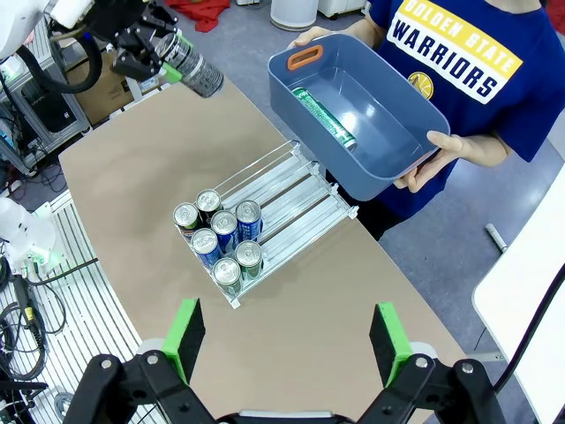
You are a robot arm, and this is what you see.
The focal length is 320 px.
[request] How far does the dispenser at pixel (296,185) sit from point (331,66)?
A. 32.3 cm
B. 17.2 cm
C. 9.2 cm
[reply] A. 32.3 cm
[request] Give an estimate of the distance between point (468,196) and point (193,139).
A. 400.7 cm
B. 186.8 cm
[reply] B. 186.8 cm
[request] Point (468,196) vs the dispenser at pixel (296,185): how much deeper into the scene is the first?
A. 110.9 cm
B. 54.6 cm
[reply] A. 110.9 cm
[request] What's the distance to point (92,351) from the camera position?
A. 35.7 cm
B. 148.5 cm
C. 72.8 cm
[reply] C. 72.8 cm
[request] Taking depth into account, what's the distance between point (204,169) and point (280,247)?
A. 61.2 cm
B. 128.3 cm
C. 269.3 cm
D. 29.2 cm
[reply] D. 29.2 cm
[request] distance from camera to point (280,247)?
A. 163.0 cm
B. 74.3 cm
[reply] B. 74.3 cm
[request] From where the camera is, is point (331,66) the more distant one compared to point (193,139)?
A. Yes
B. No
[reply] B. No
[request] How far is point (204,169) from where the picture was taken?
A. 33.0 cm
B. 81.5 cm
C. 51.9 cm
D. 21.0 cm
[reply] B. 81.5 cm
